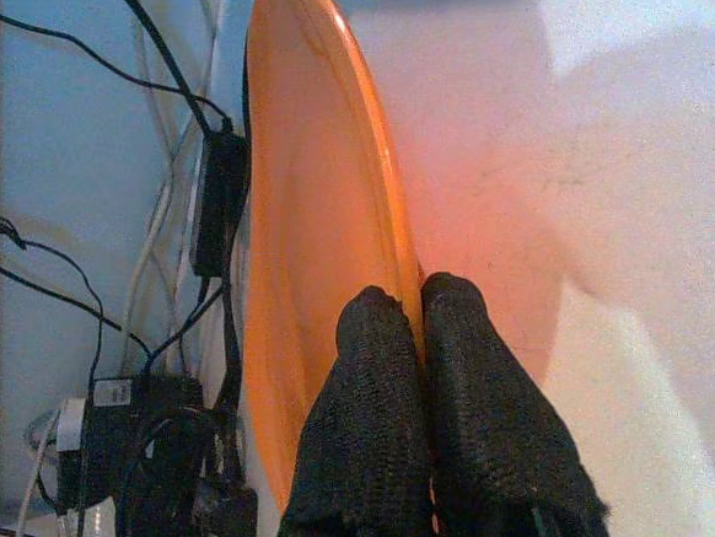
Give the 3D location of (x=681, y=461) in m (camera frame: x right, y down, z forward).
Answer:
(0.062, 0.037, 0.093)

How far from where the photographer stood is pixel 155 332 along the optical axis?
0.540 meters

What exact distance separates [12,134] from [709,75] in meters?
0.483

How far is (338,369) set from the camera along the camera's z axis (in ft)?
0.241

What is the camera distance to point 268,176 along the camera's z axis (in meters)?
0.255

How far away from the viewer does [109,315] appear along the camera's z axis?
518 millimetres

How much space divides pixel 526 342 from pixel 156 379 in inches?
18.94

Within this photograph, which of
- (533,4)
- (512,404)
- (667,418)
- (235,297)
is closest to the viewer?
(512,404)

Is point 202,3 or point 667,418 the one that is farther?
point 202,3

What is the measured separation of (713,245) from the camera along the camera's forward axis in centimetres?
8.9

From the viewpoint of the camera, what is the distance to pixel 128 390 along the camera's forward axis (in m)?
0.508

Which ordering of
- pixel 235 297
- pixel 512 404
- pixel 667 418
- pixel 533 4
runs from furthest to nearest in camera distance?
pixel 235 297
pixel 533 4
pixel 667 418
pixel 512 404

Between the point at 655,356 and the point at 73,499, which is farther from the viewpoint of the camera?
the point at 73,499

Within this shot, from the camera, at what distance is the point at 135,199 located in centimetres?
47.6

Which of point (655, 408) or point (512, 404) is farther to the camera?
point (655, 408)

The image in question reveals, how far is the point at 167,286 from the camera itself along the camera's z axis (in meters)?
0.521

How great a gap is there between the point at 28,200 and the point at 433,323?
18.79 inches

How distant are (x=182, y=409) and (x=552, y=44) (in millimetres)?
366

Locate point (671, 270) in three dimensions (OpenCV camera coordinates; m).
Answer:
(0.062, 0.001, 0.095)

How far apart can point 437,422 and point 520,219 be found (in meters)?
0.079

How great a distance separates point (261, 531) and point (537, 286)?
0.946 ft

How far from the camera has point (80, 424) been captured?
1.567 feet

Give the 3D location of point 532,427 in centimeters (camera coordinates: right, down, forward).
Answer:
(2.2, 2.0, 6.0)
